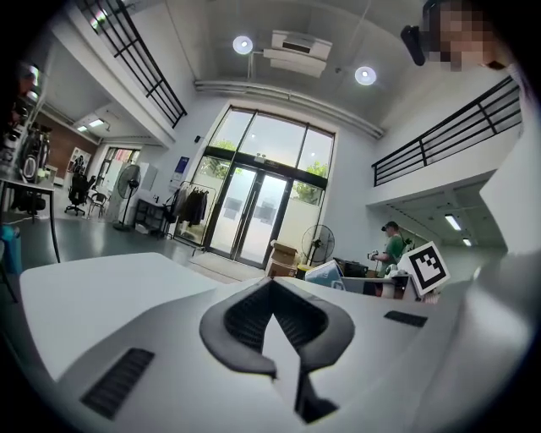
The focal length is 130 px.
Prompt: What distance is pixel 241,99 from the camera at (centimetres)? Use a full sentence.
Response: Pixel 241,99 lies at roughly 297.8 cm from the camera.

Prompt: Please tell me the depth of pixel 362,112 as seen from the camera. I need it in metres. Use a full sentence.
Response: The camera is separated from pixel 362,112 by 2.730 m.

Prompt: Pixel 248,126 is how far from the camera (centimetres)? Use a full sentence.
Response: From the viewpoint of this photo, pixel 248,126 is 321.7 cm away.

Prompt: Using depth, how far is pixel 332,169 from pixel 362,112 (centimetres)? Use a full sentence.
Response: The actual distance between pixel 332,169 and pixel 362,112 is close to 231.6 cm.

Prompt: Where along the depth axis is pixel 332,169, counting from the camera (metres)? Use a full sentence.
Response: Looking through the camera, pixel 332,169 is about 2.995 m away.

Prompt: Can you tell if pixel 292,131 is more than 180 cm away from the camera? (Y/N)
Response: Y

